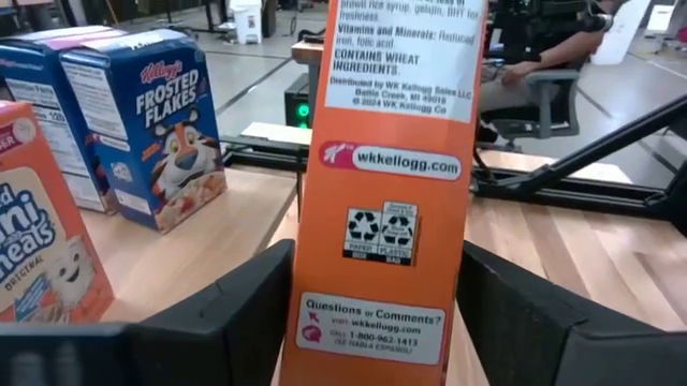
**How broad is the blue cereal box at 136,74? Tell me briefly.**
My estimate is 8.1 centimetres.

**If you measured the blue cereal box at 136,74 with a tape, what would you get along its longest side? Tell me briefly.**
Around 12.5 centimetres long.

